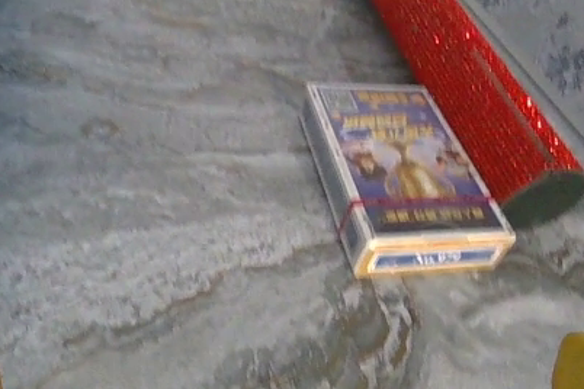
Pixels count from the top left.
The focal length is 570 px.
| the red glittery tube seen at x=459, y=71 left or right of hand | right |
| the red glittery tube seen at x=459, y=71 forward offset from the gripper tips along the gripper's axis | 18 cm |
| the small card box seen at x=404, y=176 side relative to gripper (left/right) | right |
| the small card box seen at x=404, y=176 forward distance from tips along the gripper's axis | 12 cm |
